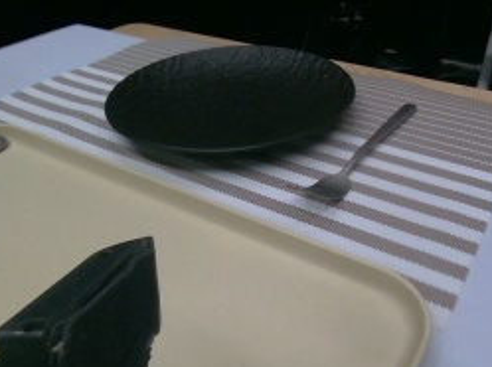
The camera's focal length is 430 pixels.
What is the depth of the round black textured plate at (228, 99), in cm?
35.3
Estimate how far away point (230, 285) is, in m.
0.229
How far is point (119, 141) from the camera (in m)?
0.348
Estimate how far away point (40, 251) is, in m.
0.250
